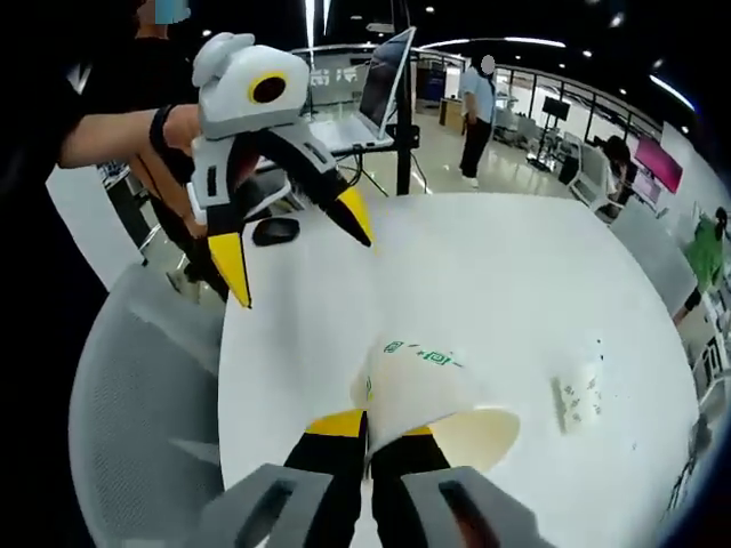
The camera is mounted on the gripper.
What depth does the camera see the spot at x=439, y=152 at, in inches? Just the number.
108.7
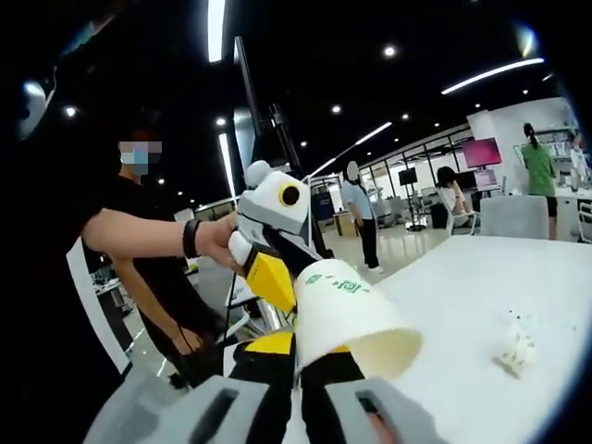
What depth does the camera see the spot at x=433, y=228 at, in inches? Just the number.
133.8
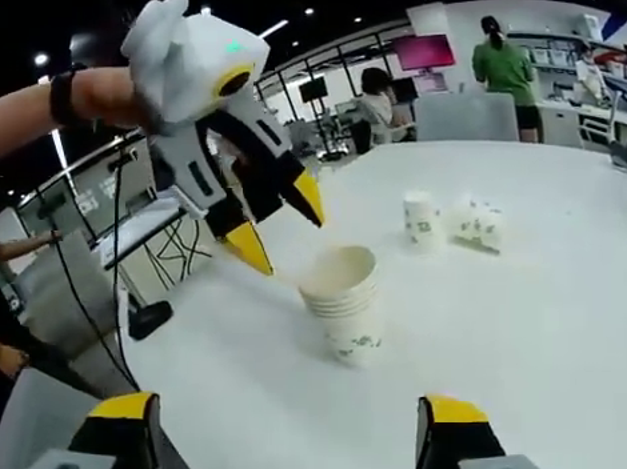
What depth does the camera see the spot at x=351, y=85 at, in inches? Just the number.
189.1
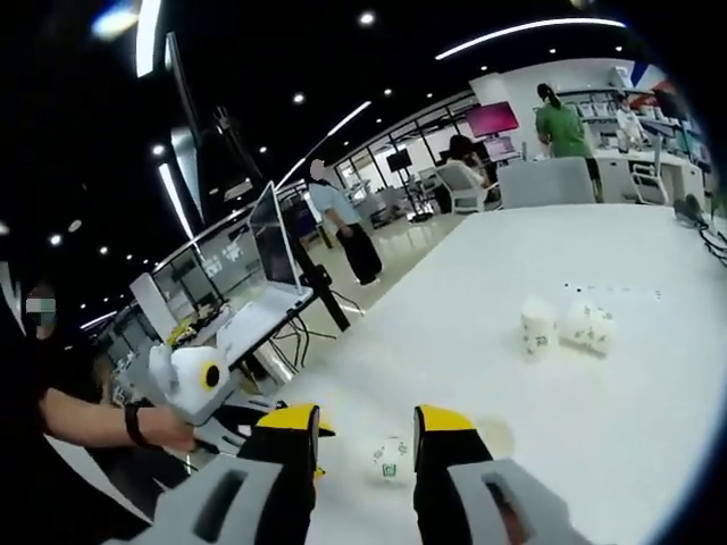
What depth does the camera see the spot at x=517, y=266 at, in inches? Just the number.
19.6
